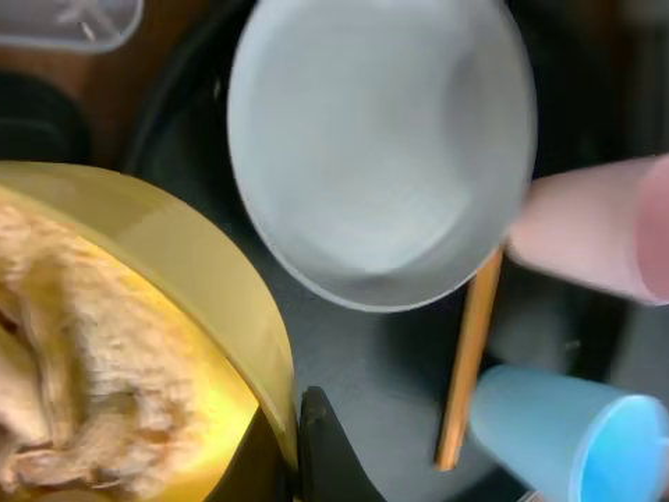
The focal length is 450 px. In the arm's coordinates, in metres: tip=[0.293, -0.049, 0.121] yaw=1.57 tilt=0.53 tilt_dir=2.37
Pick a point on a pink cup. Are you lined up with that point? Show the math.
Pink cup: pixel (619, 225)
Spot straight below the gripper: (192, 300)
Error right in the image ≈ 0.191 m
Error up in the image ≈ 0.038 m
Image right, in the arm's axes = (cos(yaw), sin(yaw)) = (cos(1.57), sin(1.57)) = (0.001, 1.000)
Image up, in the arm's axes = (-sin(yaw), cos(yaw)) = (-1.000, 0.001)
Move = error right * image right + error up * image up = 0.191 * (0.001, 1.000) + 0.038 * (-1.000, 0.001) = (-0.038, 0.191) m
Target = tip + move = (0.293, -0.049) + (-0.038, 0.191) = (0.255, 0.142) m
Distance to move = sqrt((-0.038)^2 + 0.191^2) = 0.195 m
Lined up (within 0.02 m)? 0.195 >= 0.02, so no
